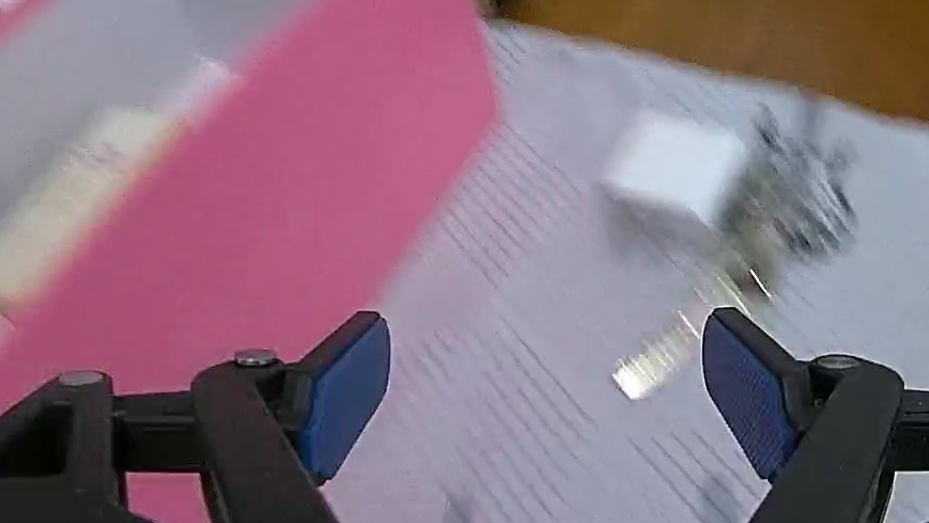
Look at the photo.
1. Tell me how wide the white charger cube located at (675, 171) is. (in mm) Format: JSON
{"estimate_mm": 45}
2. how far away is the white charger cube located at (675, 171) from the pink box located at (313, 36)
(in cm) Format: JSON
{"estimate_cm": 12.7}
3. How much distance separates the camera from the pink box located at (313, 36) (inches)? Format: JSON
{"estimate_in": 9.0}
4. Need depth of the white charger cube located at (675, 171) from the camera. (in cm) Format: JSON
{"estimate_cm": 27.1}
